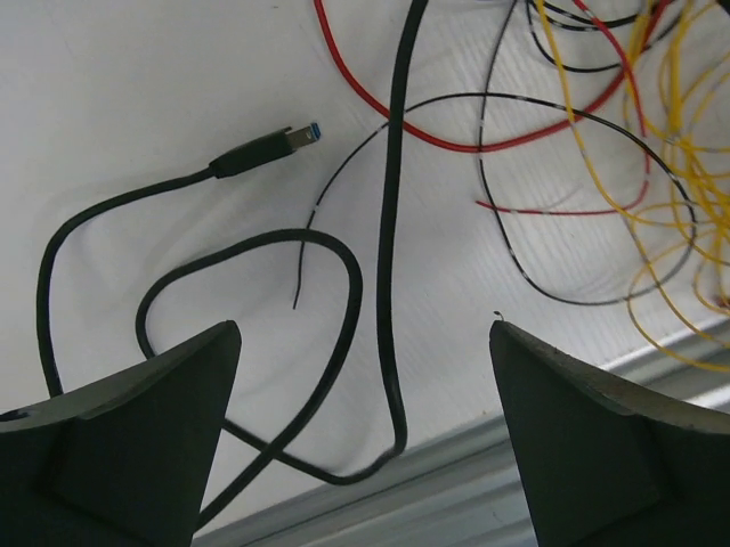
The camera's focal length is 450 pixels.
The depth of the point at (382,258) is two hundred seventeen millimetres.
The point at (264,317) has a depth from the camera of two hundred forty-one millimetres.
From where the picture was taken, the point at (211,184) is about two hundred seventeen millimetres away.
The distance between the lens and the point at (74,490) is sixty-eight millimetres.
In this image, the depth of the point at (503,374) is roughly one hundred thirty-four millimetres.
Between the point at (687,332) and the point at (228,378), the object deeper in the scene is the point at (687,332).
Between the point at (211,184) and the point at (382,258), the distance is ninety millimetres.
